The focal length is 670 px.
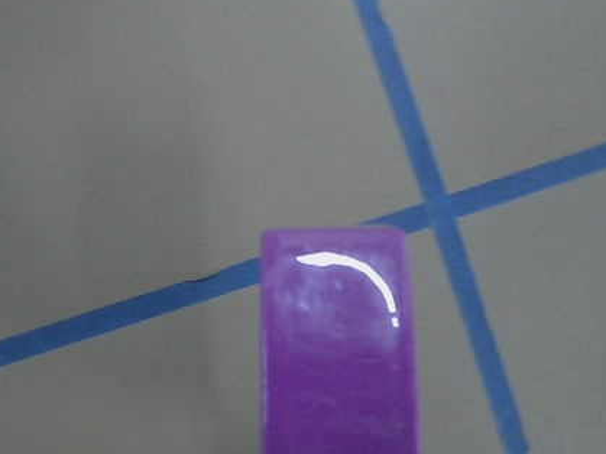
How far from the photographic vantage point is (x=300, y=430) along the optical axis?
13.8 centimetres

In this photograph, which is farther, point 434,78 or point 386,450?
point 434,78

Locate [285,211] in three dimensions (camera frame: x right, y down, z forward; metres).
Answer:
(-0.007, -0.006, 0.268)

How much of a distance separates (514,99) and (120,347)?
0.186m

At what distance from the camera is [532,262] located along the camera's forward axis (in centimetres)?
26.7

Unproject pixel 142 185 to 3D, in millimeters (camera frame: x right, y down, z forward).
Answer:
(-64, -17, 268)

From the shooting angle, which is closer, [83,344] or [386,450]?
[386,450]

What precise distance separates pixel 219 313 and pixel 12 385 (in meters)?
0.086

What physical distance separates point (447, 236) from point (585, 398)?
0.082 meters

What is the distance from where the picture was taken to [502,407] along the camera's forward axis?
26.2cm

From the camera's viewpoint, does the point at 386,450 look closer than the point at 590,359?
Yes

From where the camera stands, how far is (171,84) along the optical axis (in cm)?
27.1

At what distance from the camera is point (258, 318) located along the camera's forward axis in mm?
265

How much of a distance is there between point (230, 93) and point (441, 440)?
0.524 feet

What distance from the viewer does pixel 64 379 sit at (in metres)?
0.263

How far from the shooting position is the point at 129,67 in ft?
0.890

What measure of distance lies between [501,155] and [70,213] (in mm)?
174

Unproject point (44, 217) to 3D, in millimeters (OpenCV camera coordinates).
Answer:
(-103, -4, 267)

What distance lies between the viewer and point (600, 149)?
0.890 ft

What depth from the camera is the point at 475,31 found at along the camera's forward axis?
27.4cm

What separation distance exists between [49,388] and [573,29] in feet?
0.833
